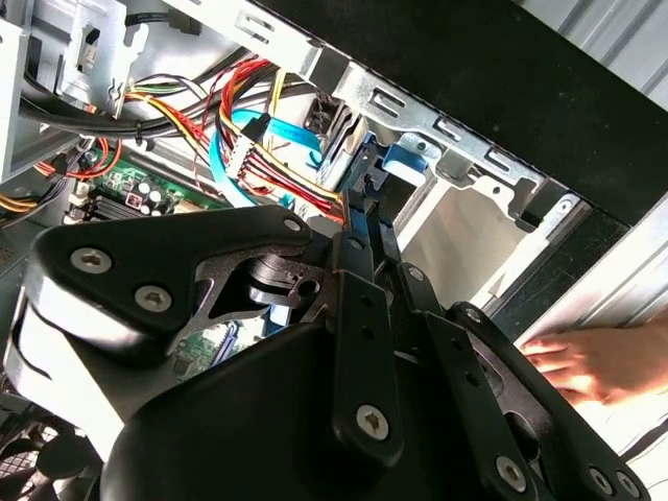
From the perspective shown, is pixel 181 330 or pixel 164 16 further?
pixel 164 16

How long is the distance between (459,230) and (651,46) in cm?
19.1

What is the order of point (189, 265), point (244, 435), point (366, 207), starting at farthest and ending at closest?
1. point (366, 207)
2. point (189, 265)
3. point (244, 435)

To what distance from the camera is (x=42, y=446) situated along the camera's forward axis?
13.18 inches

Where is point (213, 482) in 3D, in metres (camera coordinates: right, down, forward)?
(-0.016, 0.031, 0.054)

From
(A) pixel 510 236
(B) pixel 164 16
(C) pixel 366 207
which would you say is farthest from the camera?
(B) pixel 164 16

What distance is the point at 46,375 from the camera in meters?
0.075

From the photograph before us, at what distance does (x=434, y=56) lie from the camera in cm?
12.4

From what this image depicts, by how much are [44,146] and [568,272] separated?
0.943ft

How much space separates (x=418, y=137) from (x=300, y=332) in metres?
0.095

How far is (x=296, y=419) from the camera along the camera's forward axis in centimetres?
6.8

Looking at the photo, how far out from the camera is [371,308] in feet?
0.302

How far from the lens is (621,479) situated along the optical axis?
3.24 inches

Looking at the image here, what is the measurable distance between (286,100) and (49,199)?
194 mm

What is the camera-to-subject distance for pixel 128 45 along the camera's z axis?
0.225 m

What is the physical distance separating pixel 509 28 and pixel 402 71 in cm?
3.3

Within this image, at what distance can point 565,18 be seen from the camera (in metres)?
0.273

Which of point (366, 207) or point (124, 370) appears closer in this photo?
point (124, 370)

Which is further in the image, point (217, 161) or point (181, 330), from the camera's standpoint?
point (217, 161)

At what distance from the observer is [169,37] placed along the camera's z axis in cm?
27.4

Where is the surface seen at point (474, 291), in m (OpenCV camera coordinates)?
(0.070, 0.021, 0.204)

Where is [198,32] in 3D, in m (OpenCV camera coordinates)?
(-0.089, -0.143, 0.272)

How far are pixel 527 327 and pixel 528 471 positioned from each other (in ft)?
0.396
